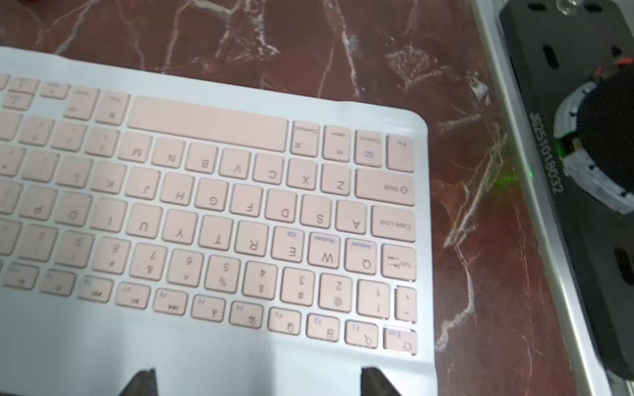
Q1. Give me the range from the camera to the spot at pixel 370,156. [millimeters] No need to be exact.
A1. Approx. 189 mm.

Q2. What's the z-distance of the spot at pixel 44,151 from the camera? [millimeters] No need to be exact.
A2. Approx. 154 mm.

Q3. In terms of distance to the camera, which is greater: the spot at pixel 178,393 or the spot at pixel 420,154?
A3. The spot at pixel 420,154.

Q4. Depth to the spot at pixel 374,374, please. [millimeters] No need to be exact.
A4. Approx. 94 mm.

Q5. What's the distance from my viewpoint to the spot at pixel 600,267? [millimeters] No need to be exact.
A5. Approx. 187 mm.

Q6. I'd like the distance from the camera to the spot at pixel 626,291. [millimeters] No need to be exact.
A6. Approx. 185 mm.

